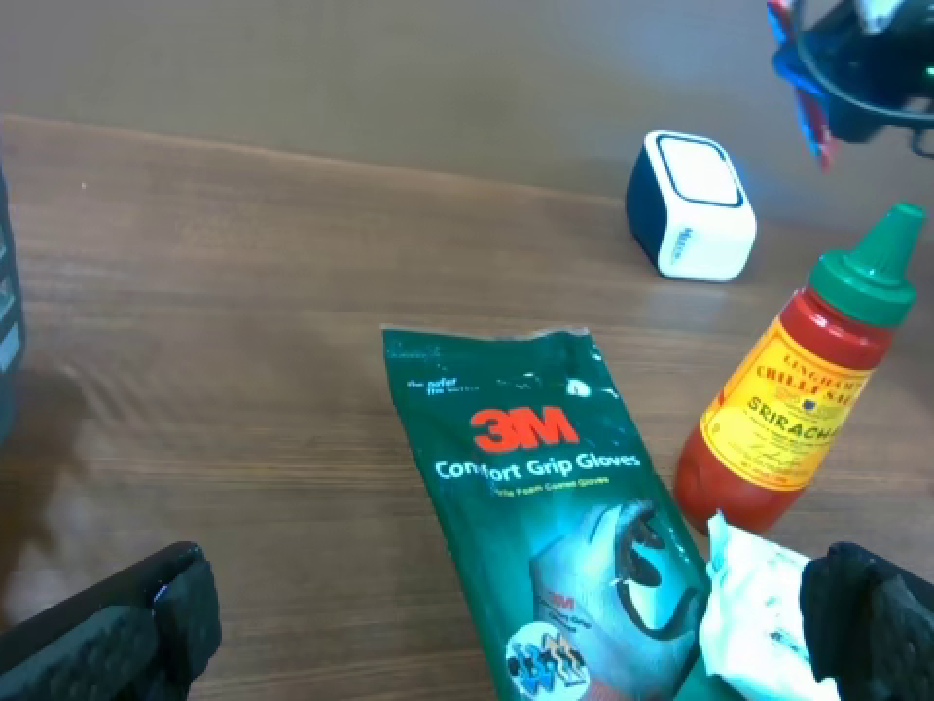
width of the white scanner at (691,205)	11.5 centimeters
